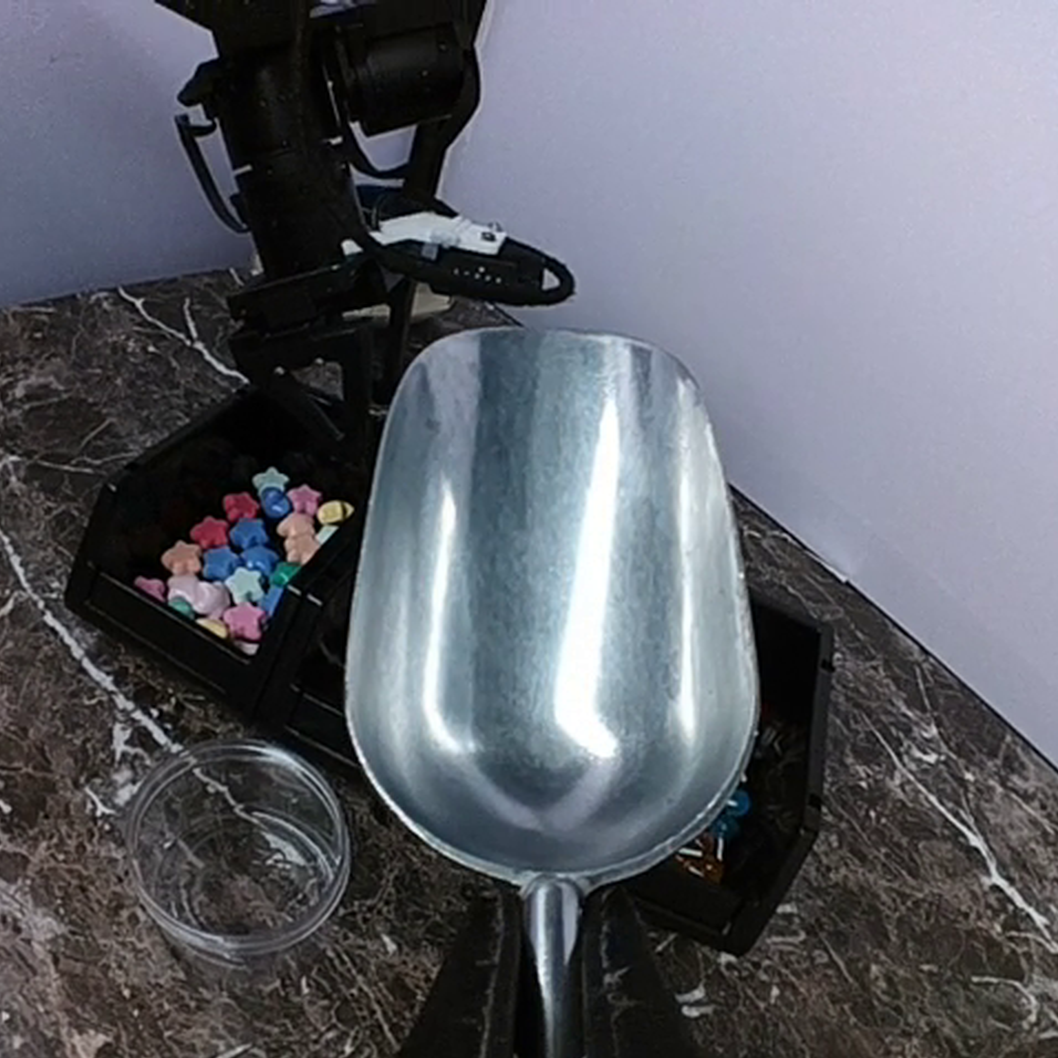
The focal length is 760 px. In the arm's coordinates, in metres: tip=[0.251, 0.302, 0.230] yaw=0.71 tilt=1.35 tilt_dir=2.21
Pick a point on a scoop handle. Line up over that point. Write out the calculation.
Scoop handle: at (550, 897)
Going straight down, the gripper lands at: (548, 918)
Offset right in the picture ≈ -0.003 m
Offset up in the picture ≈ -0.002 m
Picture right, in the arm's axes = (cos(yaw), sin(yaw)) = (cos(0.71), sin(0.71)) = (0.758, 0.652)
Picture up, in the arm's axes = (-sin(yaw), cos(yaw)) = (-0.652, 0.758)
Move = offset right × picture right + offset up × picture up = -0.003 × (0.758, 0.652) + (-0.002) × (-0.652, 0.758) = (-0.001, -0.003) m
Target = tip + move = (0.251, 0.302) + (-0.001, -0.003) = (0.250, 0.299) m
Length of the move = √((-0.001)² + (-0.003)²) = 0.003 m
Already lined up (within 0.02 m)? 0.003 < 0.02, so yes
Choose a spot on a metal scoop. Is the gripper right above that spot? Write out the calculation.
Metal scoop: at (554, 673)
Going straight down, the gripper lands at: (548, 918)
Offset right in the picture ≈ 0.000 m
Offset up in the picture ≈ 0.042 m
Picture right, in the arm's axes = (cos(yaw), sin(yaw)) = (cos(0.71), sin(0.71)) = (0.758, 0.652)
Picture up, in the arm's axes = (-sin(yaw), cos(yaw)) = (-0.652, 0.758)
Move = offset right × picture right + offset up × picture up = 0.000 × (0.758, 0.652) + 0.042 × (-0.652, 0.758) = (-0.027, 0.032) m
Target = tip + move = (0.251, 0.302) + (-0.027, 0.032) = (0.224, 0.334) m
Length of the move = √((-0.027)² + 0.032²) = 0.042 m
Lined up (within 0.02 m)? 0.042 ≥ 0.02, so no
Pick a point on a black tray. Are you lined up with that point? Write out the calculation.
Black tray: at (284, 687)
Going straight down, the gripper lands at: (548, 918)
Offset right in the picture ≈ -0.066 m
Offset up in the picture ≈ 0.160 m
Picture right, in the arm's axes = (cos(yaw), sin(yaw)) = (cos(0.71), sin(0.71)) = (0.758, 0.652)
Picture up, in the arm's axes = (-sin(yaw), cos(yaw)) = (-0.652, 0.758)
Move = offset right × picture right + offset up × picture up = -0.066 × (0.758, 0.652) + 0.160 × (-0.652, 0.758) = (-0.154, 0.078) m
Target = tip + move = (0.251, 0.302) + (-0.154, 0.078) = (0.097, 0.380) m
Length of the move = √((-0.154)² + 0.078²) = 0.173 m
Lined up (within 0.02 m)? 0.173 ≥ 0.02, so no
